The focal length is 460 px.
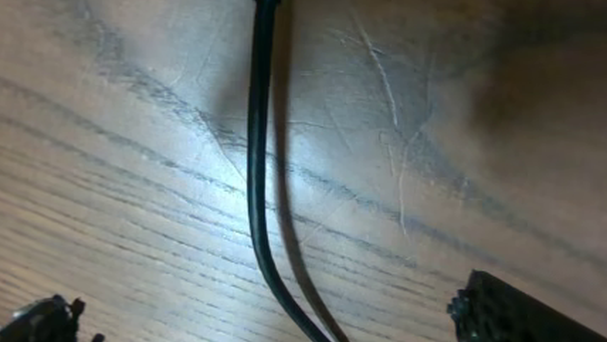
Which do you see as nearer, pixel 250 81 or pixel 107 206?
pixel 250 81

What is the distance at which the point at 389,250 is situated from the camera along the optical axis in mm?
143

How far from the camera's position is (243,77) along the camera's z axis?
4.83 inches

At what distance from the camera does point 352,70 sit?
0.388ft

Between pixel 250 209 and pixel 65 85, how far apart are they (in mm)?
67

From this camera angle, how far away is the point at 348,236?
0.142 metres

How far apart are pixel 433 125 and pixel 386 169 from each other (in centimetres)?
1.7

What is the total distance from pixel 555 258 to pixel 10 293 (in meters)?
0.196

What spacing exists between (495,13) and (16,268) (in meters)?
0.185

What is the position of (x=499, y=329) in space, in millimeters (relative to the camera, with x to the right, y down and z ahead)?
(36, 29, 89)

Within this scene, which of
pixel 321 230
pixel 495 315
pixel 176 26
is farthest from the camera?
pixel 321 230

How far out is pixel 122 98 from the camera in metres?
0.130

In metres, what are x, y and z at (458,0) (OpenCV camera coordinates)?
(0.035, -0.039, 0.108)

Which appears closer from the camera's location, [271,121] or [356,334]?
[271,121]

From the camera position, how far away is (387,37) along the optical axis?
11.3 cm

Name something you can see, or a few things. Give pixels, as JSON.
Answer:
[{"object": "cable", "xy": [258, 175]}]

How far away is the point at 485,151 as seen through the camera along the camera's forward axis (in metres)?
0.124

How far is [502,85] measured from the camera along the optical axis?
4.55 inches
